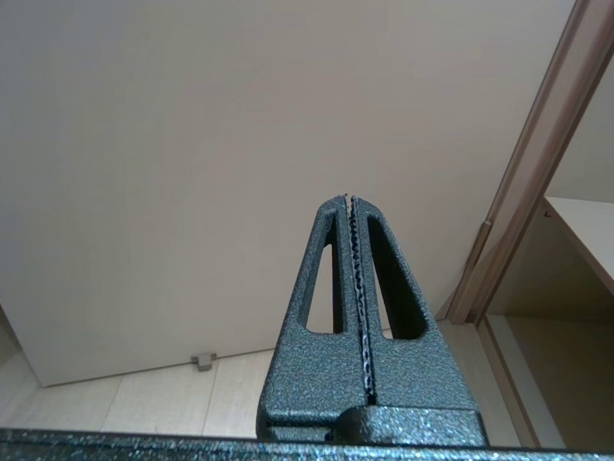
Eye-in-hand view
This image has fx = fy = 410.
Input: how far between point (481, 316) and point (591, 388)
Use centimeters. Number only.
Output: 26.9
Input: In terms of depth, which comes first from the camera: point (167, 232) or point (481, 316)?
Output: point (167, 232)
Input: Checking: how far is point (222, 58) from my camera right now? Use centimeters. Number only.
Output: 54.1
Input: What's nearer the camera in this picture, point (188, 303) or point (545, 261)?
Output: point (188, 303)
